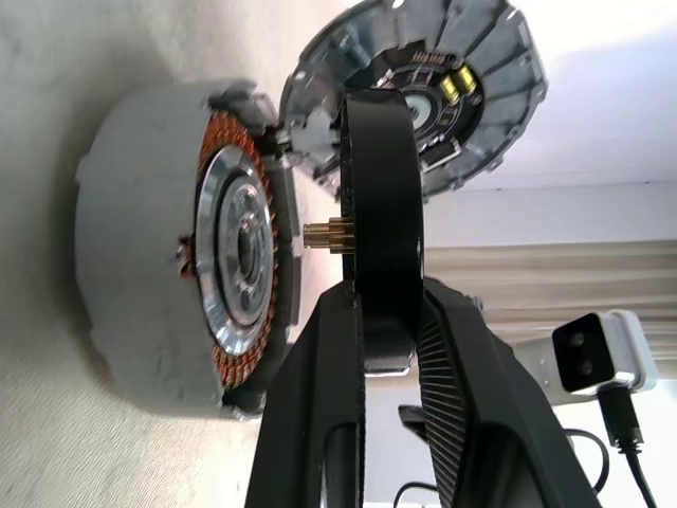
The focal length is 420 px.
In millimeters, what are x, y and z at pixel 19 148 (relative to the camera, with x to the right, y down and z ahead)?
(-58, -20, 73)

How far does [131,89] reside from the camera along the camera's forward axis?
10.8cm

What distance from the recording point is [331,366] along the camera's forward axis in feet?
0.215

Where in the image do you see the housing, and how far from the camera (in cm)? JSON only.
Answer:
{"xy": [189, 306], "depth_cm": 7.9}

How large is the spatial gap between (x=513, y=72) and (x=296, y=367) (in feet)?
0.361

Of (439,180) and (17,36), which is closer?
(17,36)

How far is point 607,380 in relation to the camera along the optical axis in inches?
8.93

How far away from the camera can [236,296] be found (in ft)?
0.341

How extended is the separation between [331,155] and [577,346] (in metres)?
0.199

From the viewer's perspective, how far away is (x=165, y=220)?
78 mm

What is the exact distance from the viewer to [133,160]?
3.22 inches

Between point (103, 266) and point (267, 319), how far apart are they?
2.53 inches

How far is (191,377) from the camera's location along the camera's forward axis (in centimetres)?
8.4

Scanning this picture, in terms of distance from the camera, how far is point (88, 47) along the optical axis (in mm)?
92

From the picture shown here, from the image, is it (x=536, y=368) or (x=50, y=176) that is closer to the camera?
(x=50, y=176)

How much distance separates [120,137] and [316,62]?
0.185 ft

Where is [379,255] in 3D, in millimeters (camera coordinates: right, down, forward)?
(8, 0, 88)

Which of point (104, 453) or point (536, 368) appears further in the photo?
point (536, 368)

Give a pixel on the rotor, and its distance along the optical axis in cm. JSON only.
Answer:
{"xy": [381, 212], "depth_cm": 8.7}
